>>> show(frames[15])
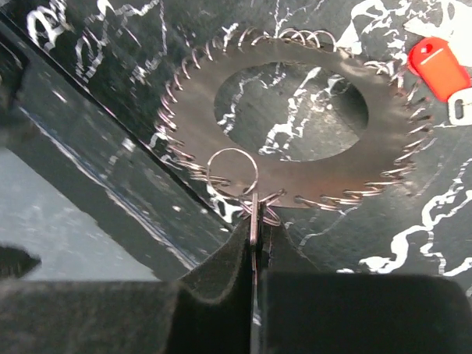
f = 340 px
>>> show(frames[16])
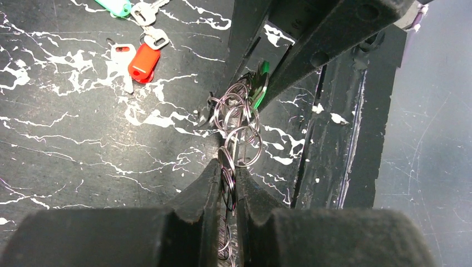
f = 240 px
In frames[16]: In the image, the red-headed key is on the left.
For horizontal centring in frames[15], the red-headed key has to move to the left.
